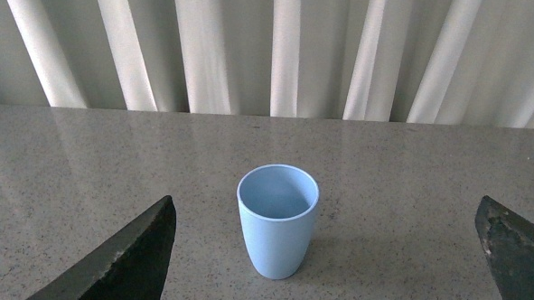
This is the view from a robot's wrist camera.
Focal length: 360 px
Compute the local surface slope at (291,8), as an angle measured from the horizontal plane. 84 degrees
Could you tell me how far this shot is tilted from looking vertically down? 55 degrees
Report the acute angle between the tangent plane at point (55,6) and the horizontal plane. 87 degrees
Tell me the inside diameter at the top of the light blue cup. 7.6 cm
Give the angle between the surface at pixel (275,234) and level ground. 83 degrees
